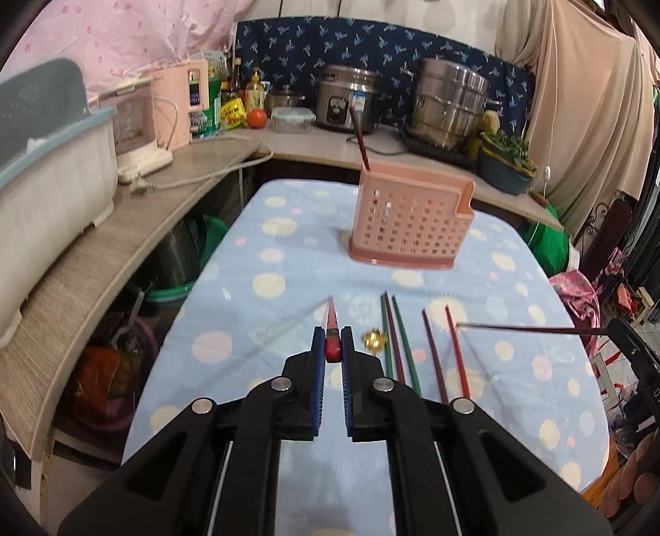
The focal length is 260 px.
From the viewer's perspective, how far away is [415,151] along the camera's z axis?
803 mm

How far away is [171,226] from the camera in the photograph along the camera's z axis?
1.107 feet

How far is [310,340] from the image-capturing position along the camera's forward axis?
0.961ft

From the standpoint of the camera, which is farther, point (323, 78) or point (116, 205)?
point (323, 78)

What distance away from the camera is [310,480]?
0.580ft

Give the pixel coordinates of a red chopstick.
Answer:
(332, 319)

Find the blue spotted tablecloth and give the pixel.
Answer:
[248, 322]

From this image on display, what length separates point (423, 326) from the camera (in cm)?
32.2

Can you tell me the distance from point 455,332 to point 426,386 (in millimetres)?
97

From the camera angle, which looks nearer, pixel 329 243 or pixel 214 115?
pixel 329 243

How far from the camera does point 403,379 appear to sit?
261 mm

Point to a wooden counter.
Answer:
(101, 263)

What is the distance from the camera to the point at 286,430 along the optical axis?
6.1 cm

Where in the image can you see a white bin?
[46,195]

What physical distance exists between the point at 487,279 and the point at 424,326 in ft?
0.608

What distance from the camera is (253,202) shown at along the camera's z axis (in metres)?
0.514

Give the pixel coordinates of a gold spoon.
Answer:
(374,340)

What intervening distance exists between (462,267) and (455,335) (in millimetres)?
157

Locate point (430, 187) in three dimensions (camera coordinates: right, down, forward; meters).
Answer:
(0.131, -0.106, 0.310)

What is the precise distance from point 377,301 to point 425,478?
313 mm

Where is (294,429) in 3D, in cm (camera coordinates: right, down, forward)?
(-1.0, 4.5, 6.1)

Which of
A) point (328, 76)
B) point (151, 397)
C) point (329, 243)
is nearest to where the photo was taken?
point (151, 397)

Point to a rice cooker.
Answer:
(347,103)
